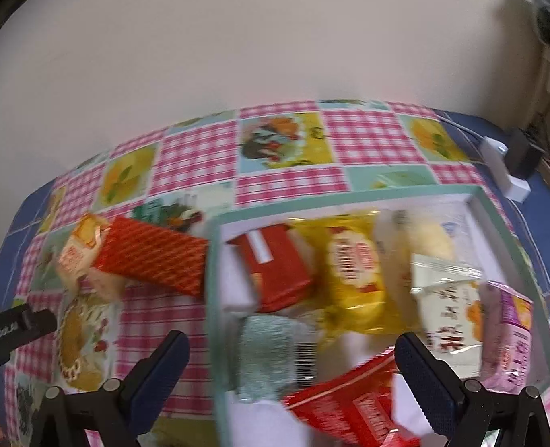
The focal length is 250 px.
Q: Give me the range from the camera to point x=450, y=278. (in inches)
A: 5.6 inches.
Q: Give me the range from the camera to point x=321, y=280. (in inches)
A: 6.8 inches.
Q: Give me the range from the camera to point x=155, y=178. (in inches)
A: 12.5 inches.
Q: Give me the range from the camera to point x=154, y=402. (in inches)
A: 2.4 inches.
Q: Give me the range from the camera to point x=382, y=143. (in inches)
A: 12.2 inches.
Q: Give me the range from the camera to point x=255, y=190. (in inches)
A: 10.9 inches.
